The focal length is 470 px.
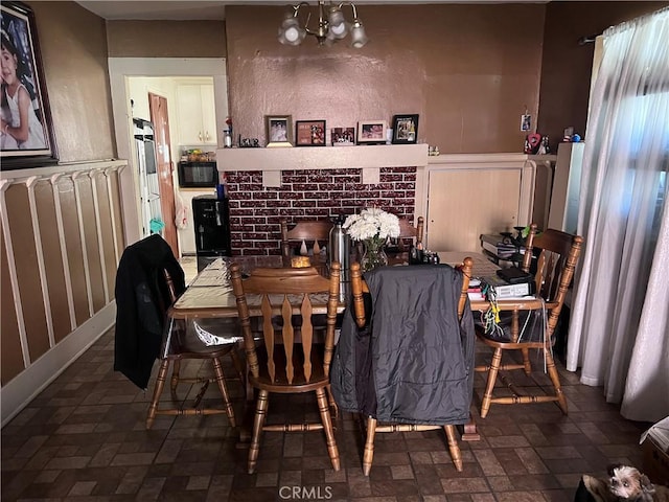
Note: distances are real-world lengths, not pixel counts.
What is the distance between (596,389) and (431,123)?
224 cm

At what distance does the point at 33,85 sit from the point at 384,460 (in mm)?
2837

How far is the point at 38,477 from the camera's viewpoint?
2035mm

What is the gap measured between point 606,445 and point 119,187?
380 cm

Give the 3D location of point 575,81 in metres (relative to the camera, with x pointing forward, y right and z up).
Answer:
(3.21, 1.65, 1.16)

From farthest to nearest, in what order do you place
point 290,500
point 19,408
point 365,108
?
point 365,108, point 19,408, point 290,500

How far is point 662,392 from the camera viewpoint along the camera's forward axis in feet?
7.38

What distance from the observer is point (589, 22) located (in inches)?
118

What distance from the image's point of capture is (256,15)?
3543 mm

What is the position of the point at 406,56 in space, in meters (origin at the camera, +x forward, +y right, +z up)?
(3.66, 0.56, 1.51)

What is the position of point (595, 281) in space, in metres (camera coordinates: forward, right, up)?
(2.58, 1.43, -0.17)

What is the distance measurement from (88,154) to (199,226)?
124cm

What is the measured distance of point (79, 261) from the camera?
3.23m

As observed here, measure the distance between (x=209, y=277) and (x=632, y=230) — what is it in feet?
7.16

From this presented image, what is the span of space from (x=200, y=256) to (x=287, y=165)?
147 cm

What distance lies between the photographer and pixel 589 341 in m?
2.66

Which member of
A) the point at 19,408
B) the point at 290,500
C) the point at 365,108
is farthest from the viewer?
the point at 365,108

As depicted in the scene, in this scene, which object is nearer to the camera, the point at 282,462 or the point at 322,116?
the point at 282,462

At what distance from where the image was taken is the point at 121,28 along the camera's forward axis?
12.6 feet

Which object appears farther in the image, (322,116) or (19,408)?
(322,116)

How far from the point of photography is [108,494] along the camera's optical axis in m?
1.93

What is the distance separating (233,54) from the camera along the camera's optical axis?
11.8 feet

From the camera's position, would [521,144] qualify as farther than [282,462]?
Yes
